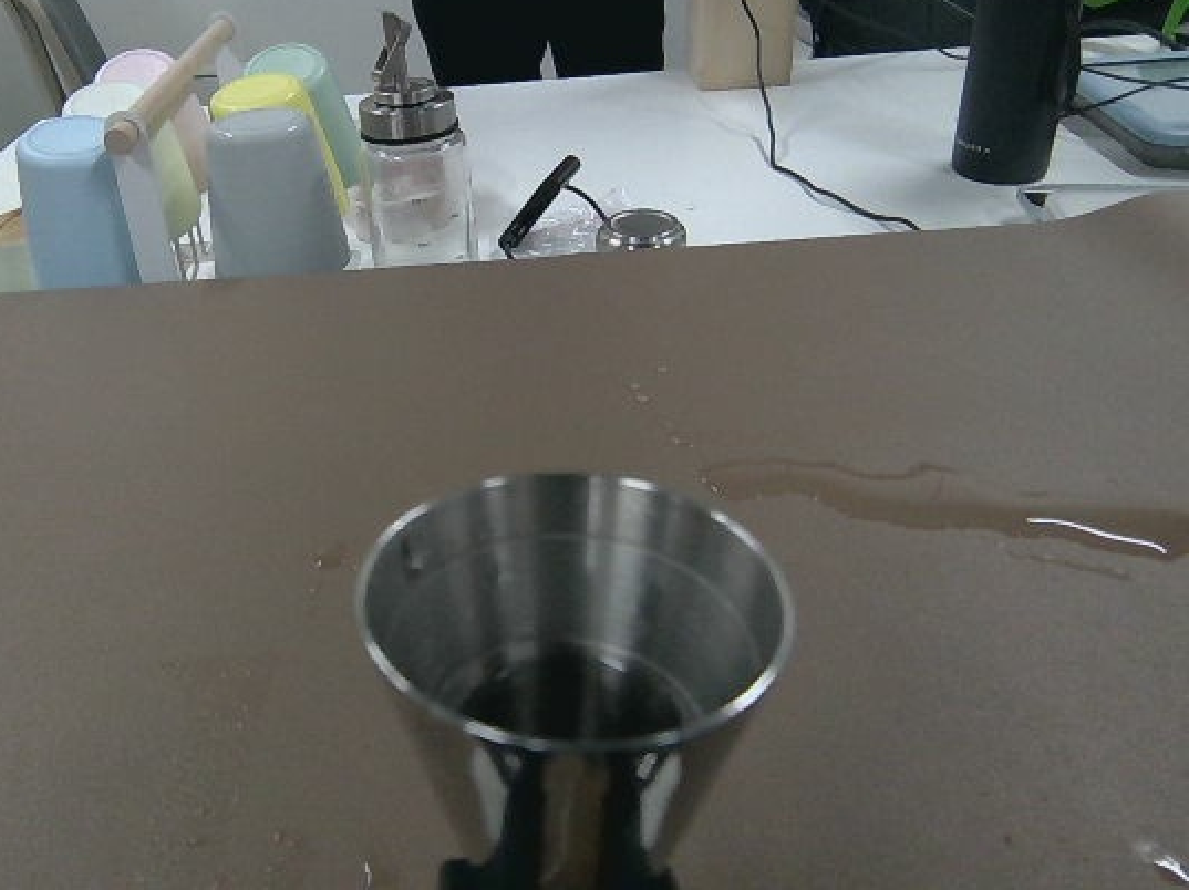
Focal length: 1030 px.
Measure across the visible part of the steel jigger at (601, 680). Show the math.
Physical span ~ 6.3 cm
Edges: (386, 680), (776, 680)
Apparent span = 776 - 386 = 390 px
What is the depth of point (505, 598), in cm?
20.4
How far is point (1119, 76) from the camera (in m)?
0.905
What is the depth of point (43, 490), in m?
0.364
